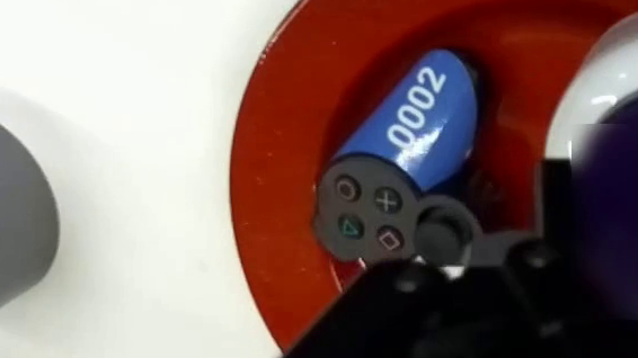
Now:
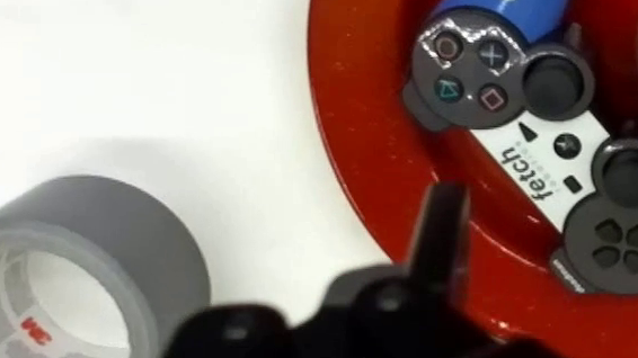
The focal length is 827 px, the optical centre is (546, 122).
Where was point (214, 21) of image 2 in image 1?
[140, 31]
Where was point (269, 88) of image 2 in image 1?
[170, 109]
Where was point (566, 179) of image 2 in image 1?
hidden
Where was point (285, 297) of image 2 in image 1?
[121, 288]
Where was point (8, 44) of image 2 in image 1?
out of view
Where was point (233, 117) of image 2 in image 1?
[129, 119]
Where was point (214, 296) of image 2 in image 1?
[59, 260]
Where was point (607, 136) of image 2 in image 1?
hidden
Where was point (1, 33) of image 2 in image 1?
out of view
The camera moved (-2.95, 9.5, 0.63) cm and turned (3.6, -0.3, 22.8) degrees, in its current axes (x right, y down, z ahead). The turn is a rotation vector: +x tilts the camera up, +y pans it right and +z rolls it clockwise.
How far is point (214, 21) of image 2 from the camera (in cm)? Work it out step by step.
Same point in image 1: (140, 31)
Lens distortion: small
With the camera's turn undone = (140, 31) rotated by (-3.6, 0.3, -22.8) degrees = (151, 245)
Shift in y = 245 - 21 = 224 px
Pixels from centre = 245 - 122 = 123 px
Depth = (focal length · move down - pixels from centre · move ahead) / shift = (827 · 9.5 - 123 · 0.63) / 224 = (7856.5 - 77.49) / 224 = 7779.01 / 224 = 34.7 cm
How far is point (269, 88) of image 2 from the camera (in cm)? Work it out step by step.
Same point in image 1: (170, 109)
Lens distortion: small
With the camera's turn undone = (170, 109) rotated by (-3.6, 0.3, -22.8) degrees = (207, 306)
Shift in y = 306 - 88 = 218 px
Pixels from centre = 306 - 122 = 184 px
Depth = (focal length · move down - pixels from centre · move ahead) / shift = (827 · 9.5 - 184 · 0.63) / 218 = (7856.5 - 115.92) / 218 = 7740.58 / 218 = 35.5 cm
